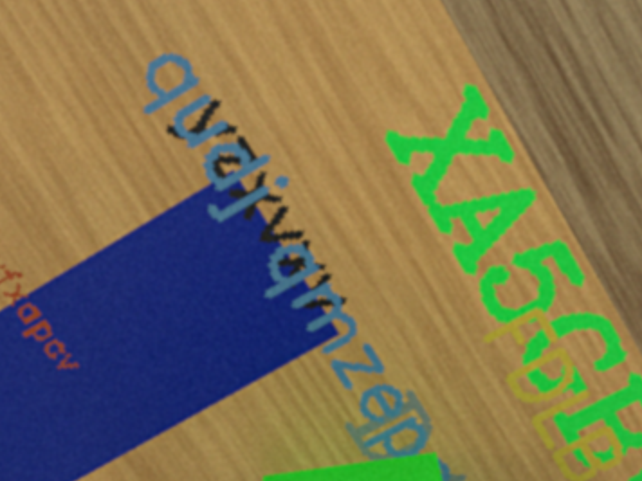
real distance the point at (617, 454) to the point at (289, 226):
65 millimetres
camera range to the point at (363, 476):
146 millimetres
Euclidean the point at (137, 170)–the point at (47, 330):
30 millimetres
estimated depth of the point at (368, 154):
135 millimetres
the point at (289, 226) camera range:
138 millimetres
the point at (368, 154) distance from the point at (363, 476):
51 millimetres
